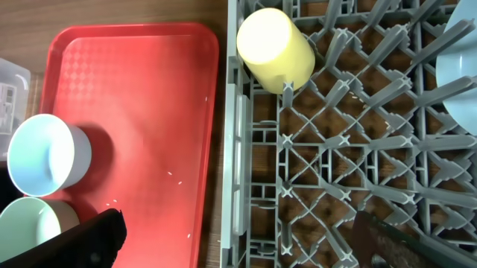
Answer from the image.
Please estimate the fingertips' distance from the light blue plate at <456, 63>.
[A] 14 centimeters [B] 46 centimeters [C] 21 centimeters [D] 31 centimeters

[D]

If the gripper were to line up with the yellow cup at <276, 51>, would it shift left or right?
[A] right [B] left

[A]

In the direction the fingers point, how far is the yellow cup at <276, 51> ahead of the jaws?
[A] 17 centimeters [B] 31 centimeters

[A]

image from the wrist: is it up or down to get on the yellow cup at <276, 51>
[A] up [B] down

[A]

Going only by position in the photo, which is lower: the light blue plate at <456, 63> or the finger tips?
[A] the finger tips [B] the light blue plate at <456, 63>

[A]

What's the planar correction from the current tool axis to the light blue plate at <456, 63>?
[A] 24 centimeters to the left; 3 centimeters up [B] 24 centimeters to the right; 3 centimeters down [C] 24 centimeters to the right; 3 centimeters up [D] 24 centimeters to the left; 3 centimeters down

[C]

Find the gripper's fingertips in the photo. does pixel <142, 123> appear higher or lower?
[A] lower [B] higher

[B]

